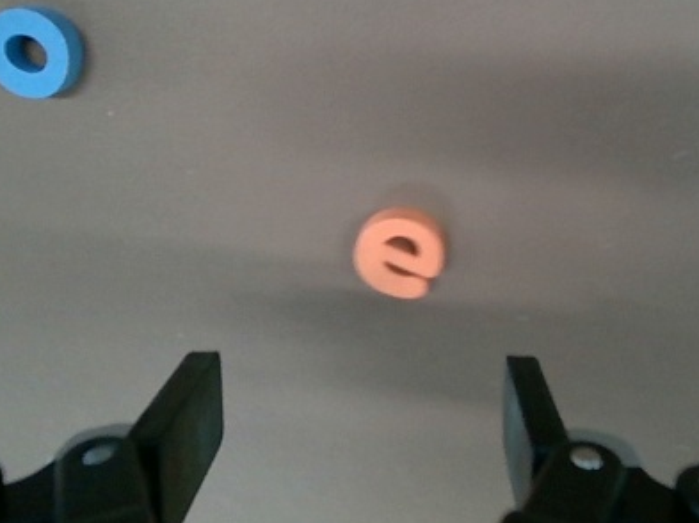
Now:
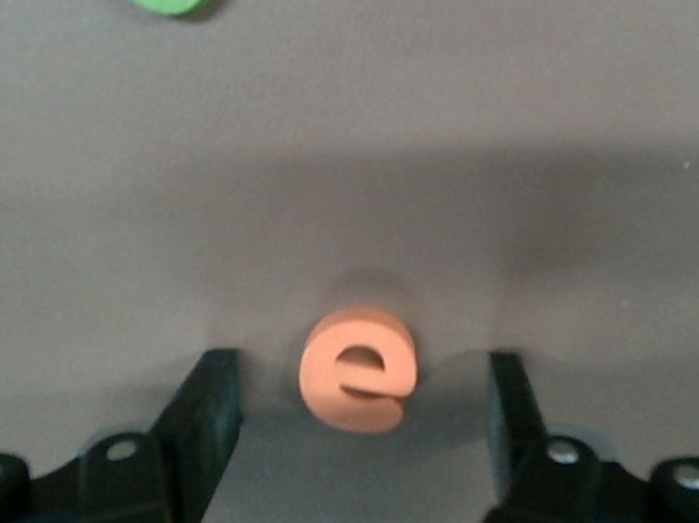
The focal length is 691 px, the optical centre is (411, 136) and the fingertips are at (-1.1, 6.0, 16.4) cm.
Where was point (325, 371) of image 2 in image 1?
[374, 249]
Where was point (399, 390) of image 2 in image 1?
[427, 273]
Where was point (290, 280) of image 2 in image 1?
[360, 175]
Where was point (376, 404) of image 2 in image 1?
[409, 279]
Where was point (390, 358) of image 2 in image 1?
[424, 250]
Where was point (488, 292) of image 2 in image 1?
[511, 203]
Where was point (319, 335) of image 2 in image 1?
[373, 224]
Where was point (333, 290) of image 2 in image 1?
[389, 191]
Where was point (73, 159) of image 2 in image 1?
[218, 62]
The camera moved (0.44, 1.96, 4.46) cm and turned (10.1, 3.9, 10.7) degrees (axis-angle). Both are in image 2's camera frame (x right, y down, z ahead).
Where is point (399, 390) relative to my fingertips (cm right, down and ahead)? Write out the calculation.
Same point in image 1: (427, 273)
Lens distortion: small
With the camera's turn undone = (427, 273) rotated by (-10.1, -3.9, -10.7) degrees = (418, 404)
Parallax in x = 418 - 399 = 19 px
Pixels from centre = 418 - 411 = 7 px
Depth = (focal length * move right - pixels from centre * move ahead) / parallax = (691 * 0.44 - 7 * 4.46) / 19 = (304.04 - 31.22) / 19 = 272.82 / 19 = 14.4 cm
Right of the camera = (x - centre x) * depth / focal length = (399 - 411) * 14.4 / 691 = -0.3 cm
Down from the camera = (y - centre y) * depth / focal length = (390 - 136) * 14.4 / 691 = 5.3 cm
Offset = (right, down, depth) - fingertips = (-0.3, 5.3, 14.4) - (-1.1, 6.0, 16.4) = (0.8, -0.7, -2.0) cm
If I closed now, would that point be between the fingertips? yes
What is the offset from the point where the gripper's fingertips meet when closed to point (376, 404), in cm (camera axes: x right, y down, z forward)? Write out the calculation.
Same point in image 1: (409, 279)
Lens distortion: small
With the camera's turn undone = (409, 279) rotated by (-10.1, -3.9, -10.7) degrees = (401, 414)
Parallax in x = 401 - 376 = 25 px
Pixels from centre = 401 - 411 = -10 px
Depth = (focal length * move right - pixels from centre * move ahead) / parallax = (691 * 0.44 - (-10) * 4.46) / 25 = (304.04 - (-44.6)) / 25 = 348.64 / 25 = 13.9 cm
Right of the camera = (x - centre x) * depth / focal length = (376 - 411) * 13.9 / 691 = -0.7 cm
Down from the camera = (y - centre y) * depth / focal length = (404 - 136) * 13.9 / 691 = 5.4 cm
Offset = (right, down, depth) - fingertips = (-0.7, 5.4, 13.9) - (-1.1, 6.0, 16.4) = (0.4, -0.6, -2.5) cm
If I closed now, would that point be between the fingertips? yes
